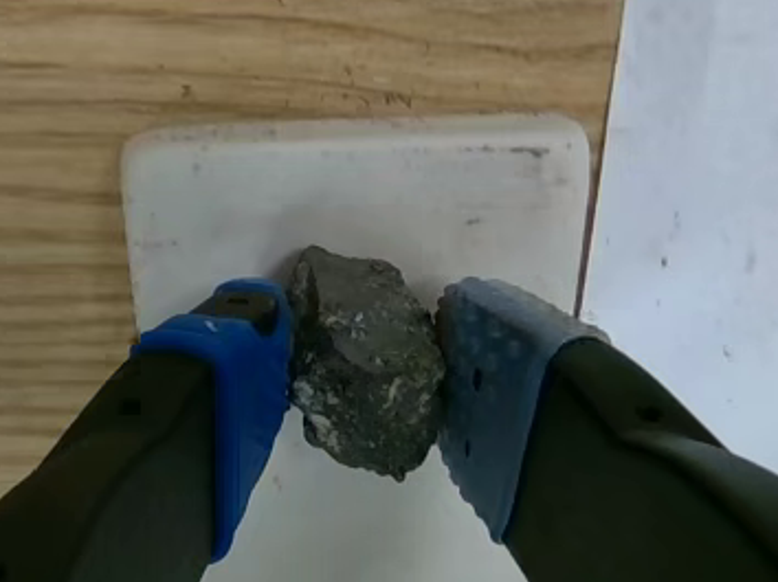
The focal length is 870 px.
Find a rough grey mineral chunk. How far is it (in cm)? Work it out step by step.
Position in the image: (363, 356)
Edges: (292, 365), (444, 362)
Size in pixels = sqrt((444 - 292)**2 + (365 - 362)**2) = 152 px
Real size ~ 2.3 cm
Depth = focal length * real size / size in pixels = 870 * 2.3 / 152 = 13.2 cm
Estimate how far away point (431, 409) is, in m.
0.134
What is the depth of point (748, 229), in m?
0.134
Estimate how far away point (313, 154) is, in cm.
11.4
